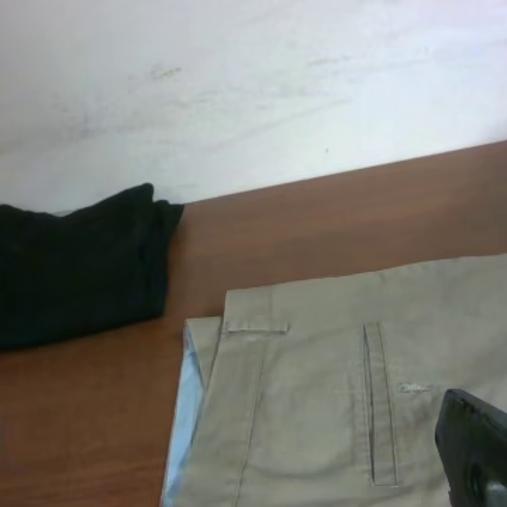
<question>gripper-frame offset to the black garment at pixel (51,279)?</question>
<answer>7.0 in left, 6.4 in down and 13.8 in forward.</answer>
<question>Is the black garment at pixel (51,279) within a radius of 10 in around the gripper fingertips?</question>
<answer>Nope.</answer>
